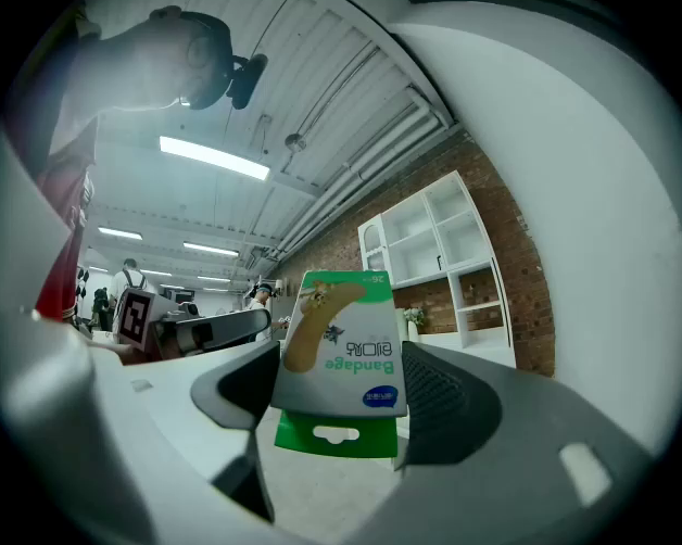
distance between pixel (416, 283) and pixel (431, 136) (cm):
143
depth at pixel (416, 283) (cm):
134
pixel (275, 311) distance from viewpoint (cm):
295
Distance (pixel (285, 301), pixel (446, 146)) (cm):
343
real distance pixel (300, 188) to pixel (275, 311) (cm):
219
